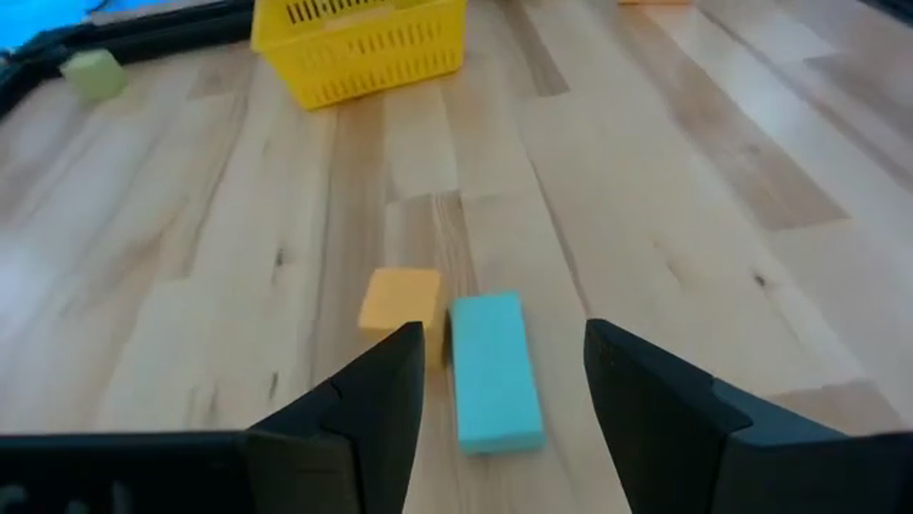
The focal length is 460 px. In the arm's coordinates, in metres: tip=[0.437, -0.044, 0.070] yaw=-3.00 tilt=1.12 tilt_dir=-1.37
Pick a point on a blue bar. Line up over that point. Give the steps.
Blue bar: at (495, 373)
Going straight down, the gripper lands at: (518, 453)
Error right in the image ≈ -0.005 m
Error up in the image ≈ 0.027 m
Image right, in the arm's axes = (cos(yaw), sin(yaw)) = (cos(-3.00), sin(-3.00)) = (-0.990, -0.141)
Image up, in the arm's axes = (-sin(yaw), cos(yaw)) = (0.141, -0.990)
Move = error right × image right + error up × image up = -0.005 × (-0.990, -0.141) + 0.027 × (0.141, -0.990) = (0.009, -0.026) m
Target = tip + move = (0.437, -0.044) + (0.009, -0.026) = (0.446, -0.070) m
Length of the move = √(0.009² + (-0.026)²) = 0.028 m
Lined up to begin with (within 0.02 m)? 0.028 ≥ 0.02, so no
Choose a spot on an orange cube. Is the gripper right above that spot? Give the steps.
Orange cube: at (397, 303)
Going straight down, the gripper lands at: (518, 453)
Error right in the image ≈ -0.041 m
Error up in the image ≈ 0.051 m
Image right, in the arm's axes = (cos(yaw), sin(yaw)) = (cos(-3.00), sin(-3.00)) = (-0.990, -0.141)
Image up, in the arm's axes = (-sin(yaw), cos(yaw)) = (0.141, -0.990)
Move = error right × image right + error up × image up = -0.041 × (-0.990, -0.141) + 0.051 × (0.141, -0.990) = (0.048, -0.045) m
Target = tip + move = (0.437, -0.044) + (0.048, -0.045) = (0.485, -0.089) m
Length of the move = √(0.048² + (-0.045)²) = 0.066 m
Lined up (within 0.02 m)? 0.066 ≥ 0.02, so no
